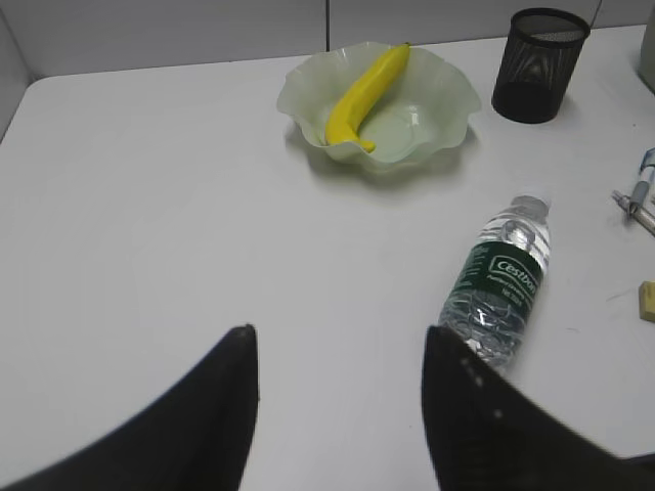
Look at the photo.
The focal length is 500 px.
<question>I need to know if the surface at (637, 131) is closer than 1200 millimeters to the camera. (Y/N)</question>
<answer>Y</answer>
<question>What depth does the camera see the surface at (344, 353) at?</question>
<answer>roughly 390 millimeters</answer>
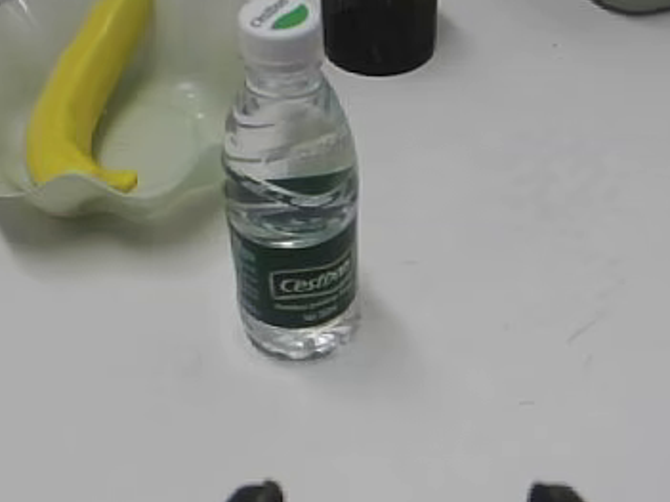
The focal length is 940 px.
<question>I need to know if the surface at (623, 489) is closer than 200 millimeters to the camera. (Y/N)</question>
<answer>N</answer>
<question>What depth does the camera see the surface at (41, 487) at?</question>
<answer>roughly 412 millimeters</answer>
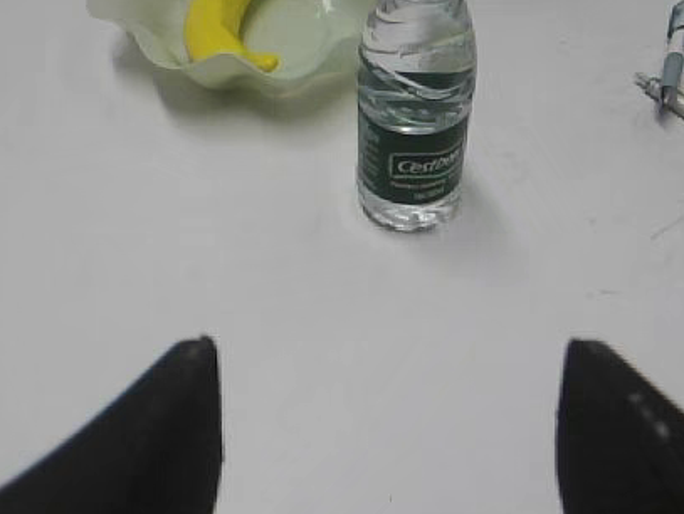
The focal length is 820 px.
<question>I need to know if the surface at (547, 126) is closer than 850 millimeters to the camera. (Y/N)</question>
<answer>Y</answer>
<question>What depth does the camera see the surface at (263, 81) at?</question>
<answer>roughly 485 millimeters</answer>
